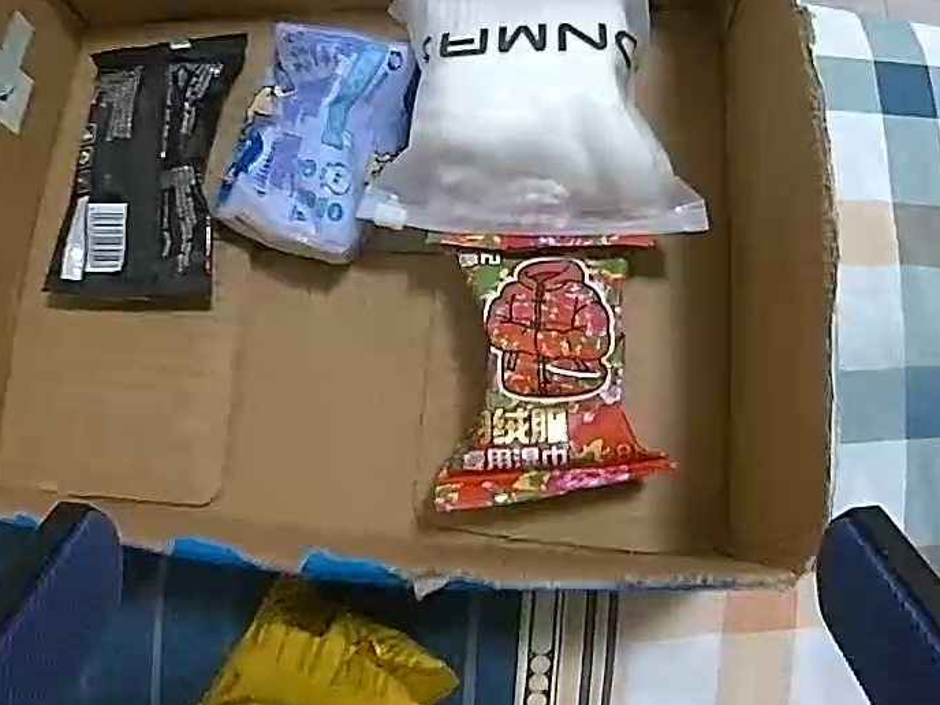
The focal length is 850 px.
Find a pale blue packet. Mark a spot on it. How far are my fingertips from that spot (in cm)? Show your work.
Where the fingertips would meet: pixel (475, 505), depth ≈ 12.9 cm
Pale blue packet: pixel (317, 157), depth ≈ 33.0 cm
Ahead = object depth − fingertip depth = 33.0 − 12.9 = 20.1 cm
Right of the fingertips ≈ -6.1 cm
Down from the fingertips ≈ -8.2 cm
Straight-line distance = √(ahead² + right² + down²) = √(20.1² + (-6.1)² + (-8.2)²) = 22.5 cm
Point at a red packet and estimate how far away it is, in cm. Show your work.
Position in the image: (556, 383)
Edge pixels: (520, 251), (553, 499)
Size in the image = √((553 − 520)² + (499 − 251)²) = 250 px
Physical size ≈ 9.3 cm
Distance from the camera = focal length × physical size ÷ size in the image = 850 × 9.3 ÷ 250 = 31.6 cm
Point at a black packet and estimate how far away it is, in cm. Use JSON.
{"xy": [146, 198], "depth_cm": 36.0}
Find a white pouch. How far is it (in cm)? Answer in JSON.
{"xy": [543, 116], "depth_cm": 30.3}
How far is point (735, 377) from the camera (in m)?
0.316
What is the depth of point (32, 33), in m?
0.361
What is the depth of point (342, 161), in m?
0.332
